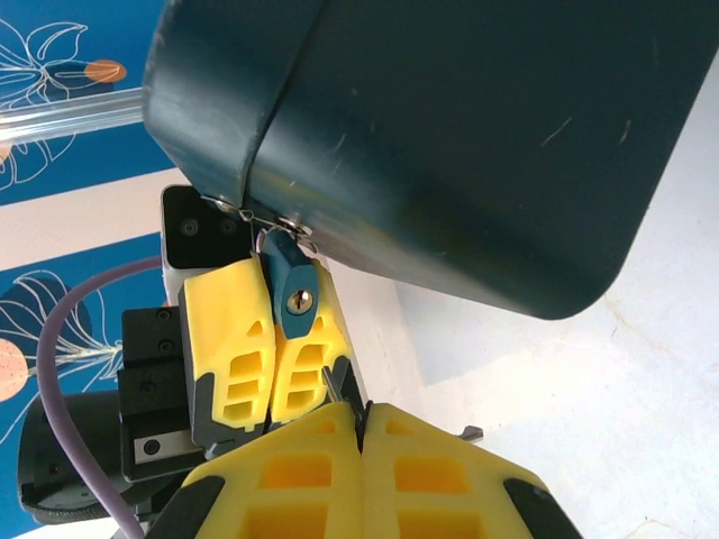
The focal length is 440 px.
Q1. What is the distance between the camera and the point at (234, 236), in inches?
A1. Approximately 8.6in.

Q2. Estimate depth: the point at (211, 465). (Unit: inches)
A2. Approximately 2.6in.

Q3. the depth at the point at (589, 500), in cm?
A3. Approximately 22.1cm.

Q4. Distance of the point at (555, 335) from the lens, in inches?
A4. Approximately 8.3in.

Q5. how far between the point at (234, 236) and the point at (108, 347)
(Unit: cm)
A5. Approximately 64.8cm.

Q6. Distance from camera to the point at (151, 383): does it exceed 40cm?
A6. No.

